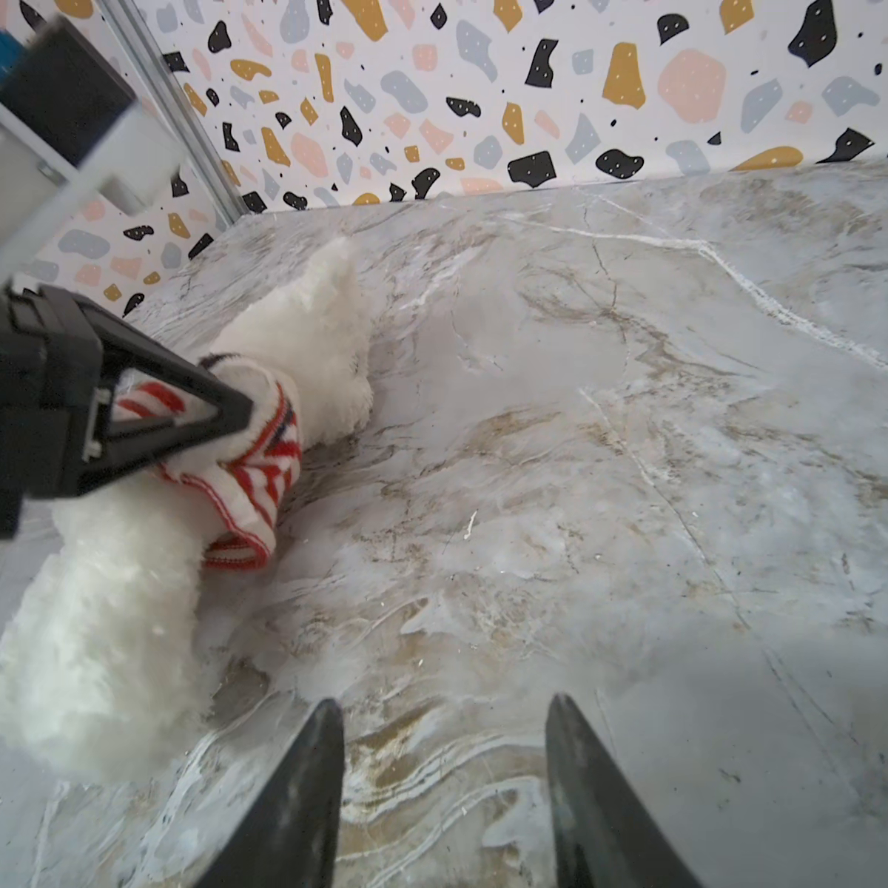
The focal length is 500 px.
### Describe the teddy bear's position with the gripper's fingertips as the reference point: three values x, y, z in metres, camera axes x forward, y left, z up.
(0.122, 0.145, -0.022)

